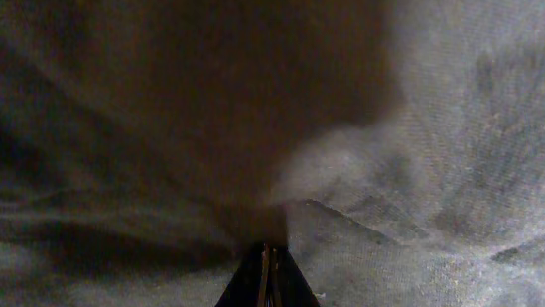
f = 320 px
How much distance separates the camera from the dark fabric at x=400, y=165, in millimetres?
77

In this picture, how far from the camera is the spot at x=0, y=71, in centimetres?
6.5

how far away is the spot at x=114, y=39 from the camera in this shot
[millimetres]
61

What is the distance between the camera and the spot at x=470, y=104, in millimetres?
70

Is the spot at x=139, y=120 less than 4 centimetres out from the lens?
no

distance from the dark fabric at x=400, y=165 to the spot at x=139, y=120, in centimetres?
6.1

